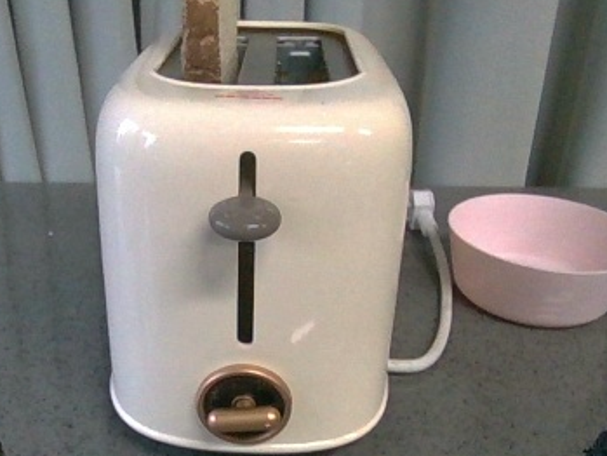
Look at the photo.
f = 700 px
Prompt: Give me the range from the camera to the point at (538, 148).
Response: The point at (538, 148) sits about 67.8 cm away.

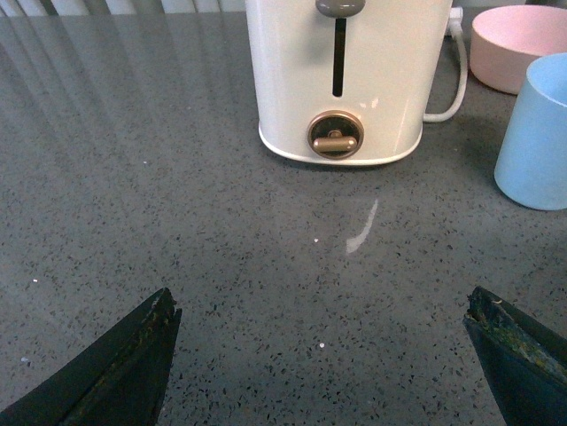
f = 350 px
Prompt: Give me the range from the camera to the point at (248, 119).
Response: The point at (248, 119) sits about 35.6 cm away.

